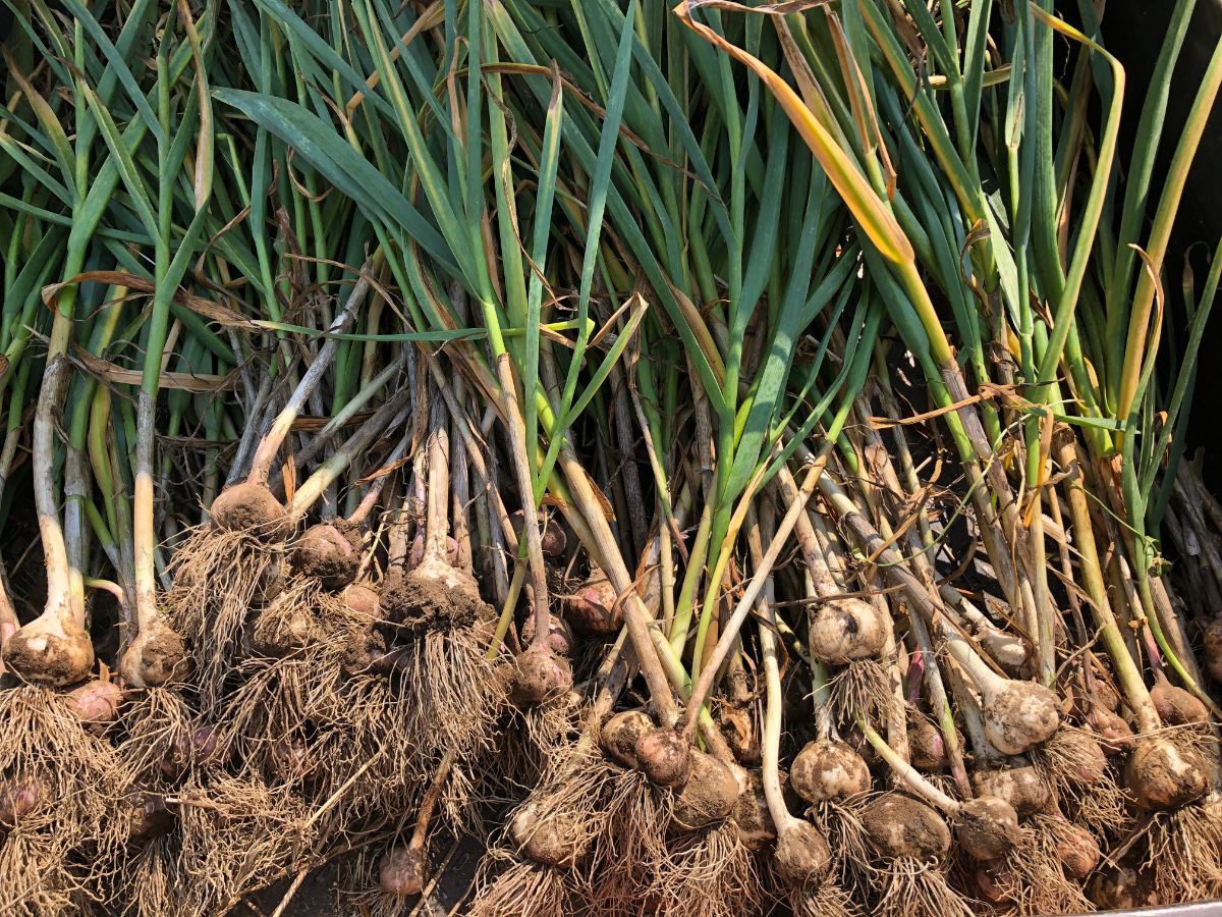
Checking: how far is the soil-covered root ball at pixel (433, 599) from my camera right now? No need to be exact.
~63 centimeters
